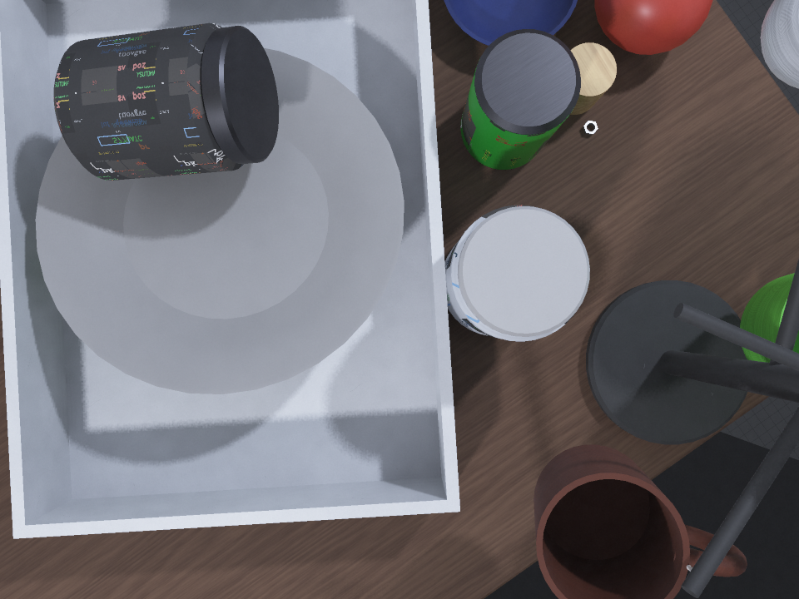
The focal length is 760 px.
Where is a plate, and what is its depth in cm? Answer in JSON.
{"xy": [230, 248], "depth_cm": 52.8}
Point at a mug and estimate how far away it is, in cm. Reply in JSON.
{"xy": [613, 530], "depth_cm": 44.9}
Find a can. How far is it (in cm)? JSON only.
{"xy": [518, 97], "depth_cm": 46.6}
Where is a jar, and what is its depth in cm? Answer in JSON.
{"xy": [167, 101], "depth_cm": 43.6}
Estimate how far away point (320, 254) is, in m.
0.528
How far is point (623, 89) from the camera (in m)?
0.589
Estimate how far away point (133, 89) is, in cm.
44.0
